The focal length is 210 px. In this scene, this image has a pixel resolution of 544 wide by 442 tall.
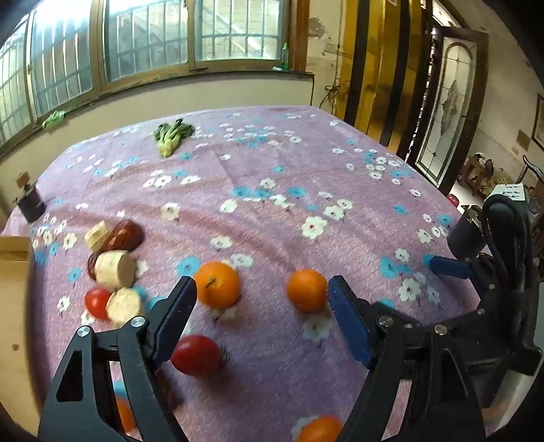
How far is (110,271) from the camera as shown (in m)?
0.144

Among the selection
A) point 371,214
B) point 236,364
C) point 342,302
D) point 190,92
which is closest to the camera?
point 342,302

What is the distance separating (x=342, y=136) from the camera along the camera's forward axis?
30.0cm

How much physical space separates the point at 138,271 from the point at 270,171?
18.5 centimetres

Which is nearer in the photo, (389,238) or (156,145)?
(389,238)

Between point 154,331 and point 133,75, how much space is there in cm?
145.7

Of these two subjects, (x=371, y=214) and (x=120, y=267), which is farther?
(x=371, y=214)

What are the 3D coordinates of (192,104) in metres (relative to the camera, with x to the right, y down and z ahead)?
(-0.411, -0.704, 1.053)

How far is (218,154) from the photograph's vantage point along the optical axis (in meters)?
0.291

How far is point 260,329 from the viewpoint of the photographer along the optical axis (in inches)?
5.29

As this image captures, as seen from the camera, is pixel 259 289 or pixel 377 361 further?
pixel 259 289

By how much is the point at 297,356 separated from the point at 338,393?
0.041m

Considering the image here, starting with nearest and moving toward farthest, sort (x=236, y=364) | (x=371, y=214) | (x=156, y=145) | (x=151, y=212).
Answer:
(x=236, y=364) → (x=371, y=214) → (x=151, y=212) → (x=156, y=145)

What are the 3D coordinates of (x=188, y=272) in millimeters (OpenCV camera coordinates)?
(-63, 42, 170)

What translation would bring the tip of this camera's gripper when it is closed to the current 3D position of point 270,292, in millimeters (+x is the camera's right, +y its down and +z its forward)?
(7, 18, 21)

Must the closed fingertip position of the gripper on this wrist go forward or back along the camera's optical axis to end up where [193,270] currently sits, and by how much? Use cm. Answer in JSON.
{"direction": "forward", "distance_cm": 4.1}

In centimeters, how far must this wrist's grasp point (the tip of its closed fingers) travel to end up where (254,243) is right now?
5.3

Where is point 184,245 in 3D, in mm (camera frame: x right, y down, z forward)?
(-73, 21, 188)

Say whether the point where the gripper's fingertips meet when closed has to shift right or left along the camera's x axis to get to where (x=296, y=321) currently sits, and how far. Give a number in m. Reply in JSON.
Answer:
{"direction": "right", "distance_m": 0.025}

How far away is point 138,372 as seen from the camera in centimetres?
4.5

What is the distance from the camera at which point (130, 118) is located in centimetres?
97.9

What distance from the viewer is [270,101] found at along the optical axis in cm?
115.8

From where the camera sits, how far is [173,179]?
0.262 meters

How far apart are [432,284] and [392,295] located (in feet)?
0.154

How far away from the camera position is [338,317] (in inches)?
3.70

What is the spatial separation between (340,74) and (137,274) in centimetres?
154.5

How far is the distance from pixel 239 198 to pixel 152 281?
0.393 ft
